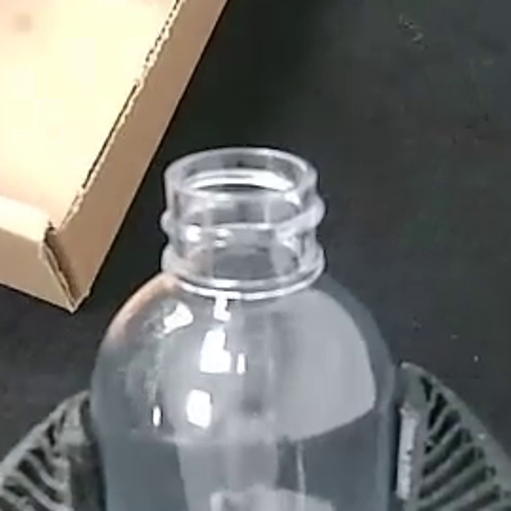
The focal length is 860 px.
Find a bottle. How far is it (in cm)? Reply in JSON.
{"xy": [245, 375], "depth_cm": 13.0}
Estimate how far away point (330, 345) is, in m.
0.136
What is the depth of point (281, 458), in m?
0.130
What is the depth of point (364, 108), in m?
0.248
